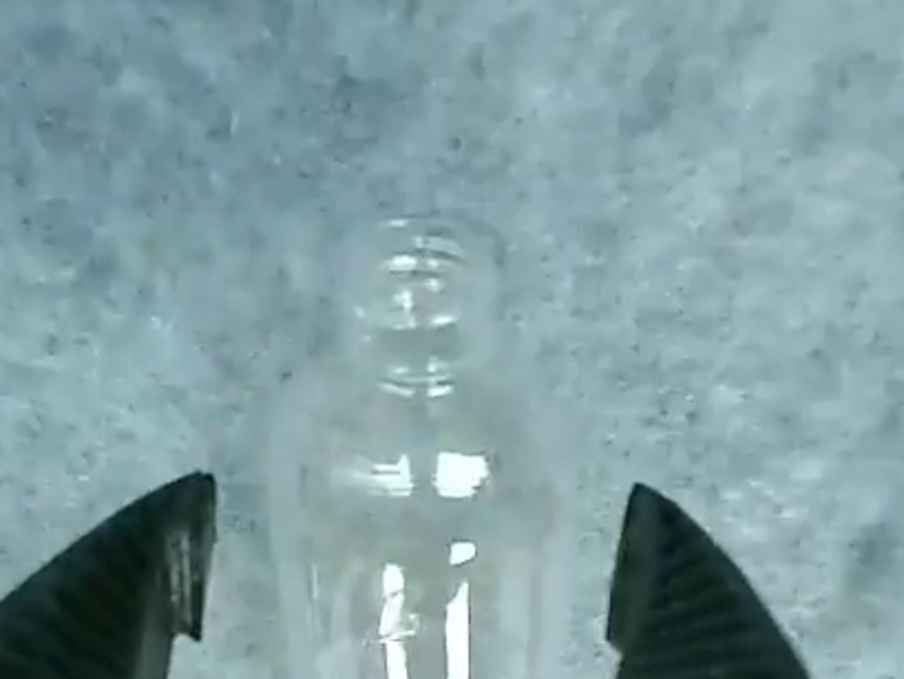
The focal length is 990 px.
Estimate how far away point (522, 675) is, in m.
0.172
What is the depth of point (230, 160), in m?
0.136
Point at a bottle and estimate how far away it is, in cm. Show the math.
Location: (412, 498)
Edge pixels: (272, 535), (549, 535)
Apparent span = 549 - 272 = 277 px
Real span ~ 4.5 cm
Depth = focal length * real span / apparent span = 990 * 4.5 / 277 = 16.1 cm
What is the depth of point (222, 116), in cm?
13.3
